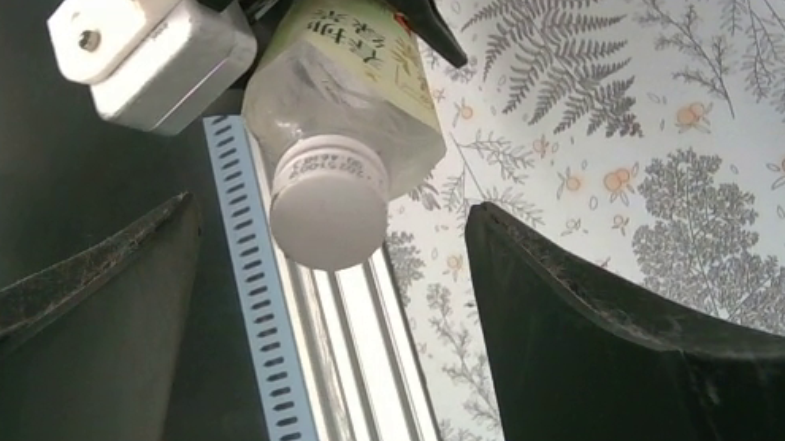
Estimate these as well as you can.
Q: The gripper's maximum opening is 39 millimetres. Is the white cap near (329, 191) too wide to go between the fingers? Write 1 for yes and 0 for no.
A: 0
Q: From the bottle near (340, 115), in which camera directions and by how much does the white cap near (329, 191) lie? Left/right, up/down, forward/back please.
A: 3 millimetres to the left, then 19 millimetres down, then 26 millimetres back.
